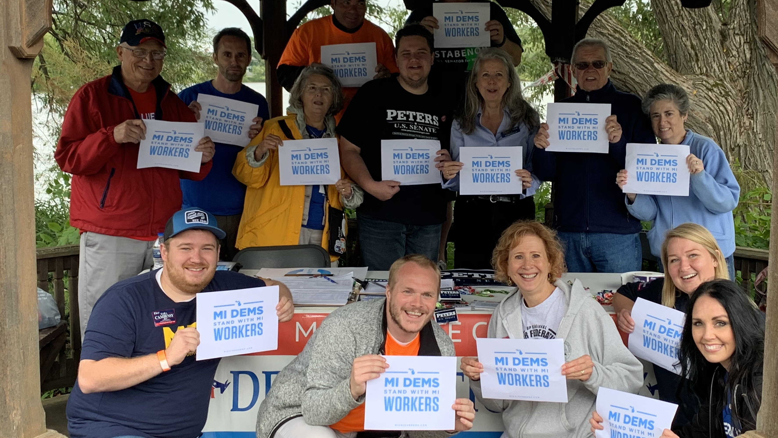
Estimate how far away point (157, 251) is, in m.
4.746
